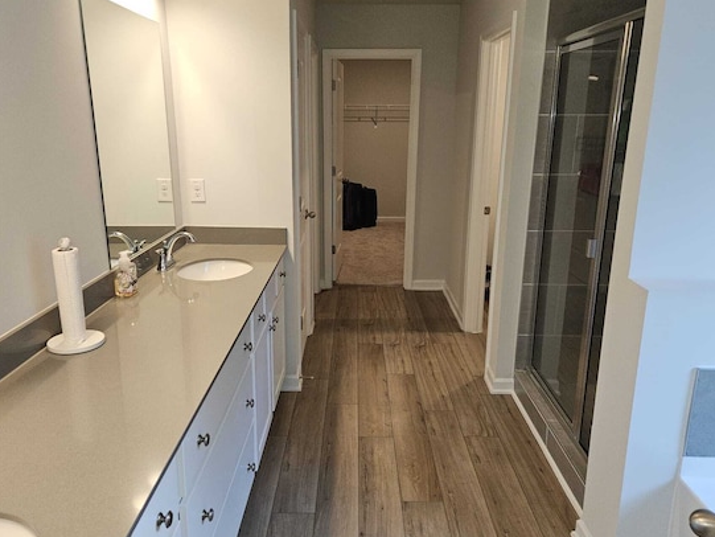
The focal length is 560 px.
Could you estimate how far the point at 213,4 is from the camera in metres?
2.73

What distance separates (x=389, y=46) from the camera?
15.4ft

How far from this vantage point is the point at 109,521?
97 centimetres

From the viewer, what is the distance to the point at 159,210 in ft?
8.72

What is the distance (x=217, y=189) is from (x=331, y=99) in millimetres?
2109

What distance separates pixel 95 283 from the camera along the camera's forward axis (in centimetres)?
201

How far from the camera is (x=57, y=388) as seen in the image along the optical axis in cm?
144

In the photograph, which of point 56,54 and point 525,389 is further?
point 525,389

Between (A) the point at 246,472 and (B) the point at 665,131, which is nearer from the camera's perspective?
(B) the point at 665,131

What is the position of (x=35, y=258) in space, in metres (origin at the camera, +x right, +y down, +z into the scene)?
(-0.95, -0.03, 1.62)

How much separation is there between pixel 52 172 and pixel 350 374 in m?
2.17

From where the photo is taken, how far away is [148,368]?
5.11ft

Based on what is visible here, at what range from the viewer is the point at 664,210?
5.65 ft

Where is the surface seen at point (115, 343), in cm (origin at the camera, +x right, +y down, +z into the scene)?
(-75, 23, 172)

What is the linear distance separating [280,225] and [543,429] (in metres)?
1.68

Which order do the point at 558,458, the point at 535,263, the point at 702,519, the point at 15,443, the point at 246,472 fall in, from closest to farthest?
the point at 702,519
the point at 15,443
the point at 246,472
the point at 558,458
the point at 535,263

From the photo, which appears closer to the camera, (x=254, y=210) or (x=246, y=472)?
(x=246, y=472)

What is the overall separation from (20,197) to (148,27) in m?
1.27

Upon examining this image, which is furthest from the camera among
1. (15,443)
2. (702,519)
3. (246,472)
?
(246,472)

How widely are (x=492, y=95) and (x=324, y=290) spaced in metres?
2.26

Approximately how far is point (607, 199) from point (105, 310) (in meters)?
2.10

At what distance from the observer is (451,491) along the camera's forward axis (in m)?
2.39

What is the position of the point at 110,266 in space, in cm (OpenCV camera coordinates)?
(-96, -1, 215)
